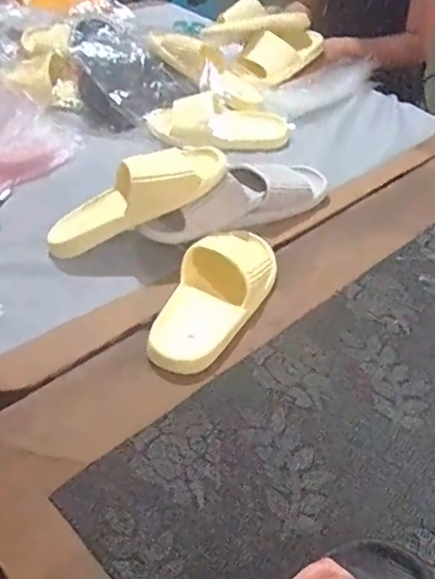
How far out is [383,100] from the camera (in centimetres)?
116.3

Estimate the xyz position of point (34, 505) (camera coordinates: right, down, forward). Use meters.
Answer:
(-0.177, 0.209, 0.556)

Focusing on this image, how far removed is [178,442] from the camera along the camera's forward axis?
1.893 feet

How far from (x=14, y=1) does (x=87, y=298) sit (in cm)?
104.8

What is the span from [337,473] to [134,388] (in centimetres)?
23.6

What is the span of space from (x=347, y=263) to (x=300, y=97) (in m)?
0.44

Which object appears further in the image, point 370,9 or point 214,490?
point 370,9

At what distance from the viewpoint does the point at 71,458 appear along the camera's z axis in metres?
0.59

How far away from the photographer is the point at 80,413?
0.62 m

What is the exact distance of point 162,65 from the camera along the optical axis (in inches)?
40.92

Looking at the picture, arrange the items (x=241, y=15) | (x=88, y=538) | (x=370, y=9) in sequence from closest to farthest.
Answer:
1. (x=88, y=538)
2. (x=241, y=15)
3. (x=370, y=9)

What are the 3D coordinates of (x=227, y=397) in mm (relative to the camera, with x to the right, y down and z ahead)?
(11, 118, 621)

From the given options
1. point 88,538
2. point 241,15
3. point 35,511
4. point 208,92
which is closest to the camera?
point 88,538

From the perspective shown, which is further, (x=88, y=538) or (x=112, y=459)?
(x=112, y=459)

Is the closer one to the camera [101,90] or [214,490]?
[214,490]

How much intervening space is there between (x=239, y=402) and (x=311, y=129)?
2.042 feet

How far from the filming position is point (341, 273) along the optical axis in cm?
80.8

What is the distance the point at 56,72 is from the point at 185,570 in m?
0.88

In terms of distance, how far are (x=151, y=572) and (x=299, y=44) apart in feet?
3.70

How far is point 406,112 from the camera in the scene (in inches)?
43.98

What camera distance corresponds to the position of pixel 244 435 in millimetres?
586

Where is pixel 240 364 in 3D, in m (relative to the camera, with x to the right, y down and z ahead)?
(0.026, 0.086, 0.655)

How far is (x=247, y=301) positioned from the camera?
0.69 metres
